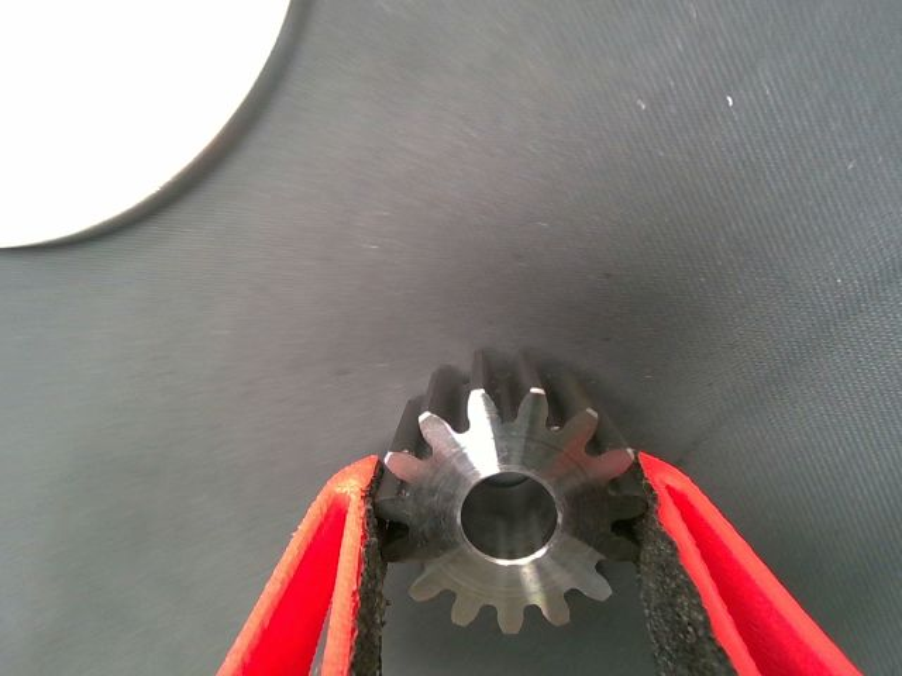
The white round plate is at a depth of 9.7 cm.
